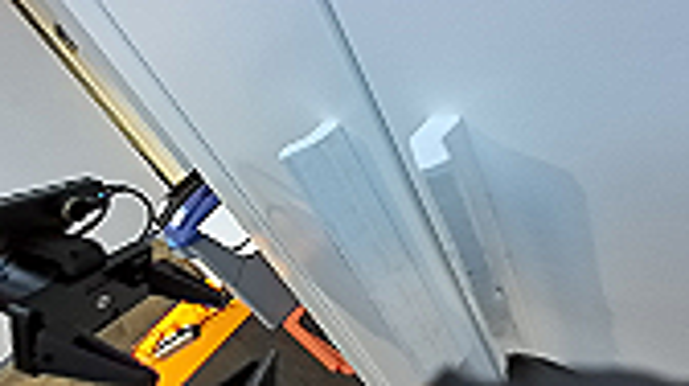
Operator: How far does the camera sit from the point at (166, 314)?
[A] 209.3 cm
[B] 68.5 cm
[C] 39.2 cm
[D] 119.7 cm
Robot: A
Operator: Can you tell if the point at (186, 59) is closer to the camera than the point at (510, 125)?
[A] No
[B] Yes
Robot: A
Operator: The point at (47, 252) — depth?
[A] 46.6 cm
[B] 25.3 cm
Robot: B
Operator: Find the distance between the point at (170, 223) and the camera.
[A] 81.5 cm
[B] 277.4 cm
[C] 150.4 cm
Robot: C
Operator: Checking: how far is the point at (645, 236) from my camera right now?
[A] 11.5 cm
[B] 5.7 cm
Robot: A
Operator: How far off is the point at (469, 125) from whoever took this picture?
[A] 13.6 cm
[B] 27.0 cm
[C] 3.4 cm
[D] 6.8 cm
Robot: A
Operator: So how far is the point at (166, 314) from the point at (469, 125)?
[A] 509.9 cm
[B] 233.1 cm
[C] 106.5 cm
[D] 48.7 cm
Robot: B
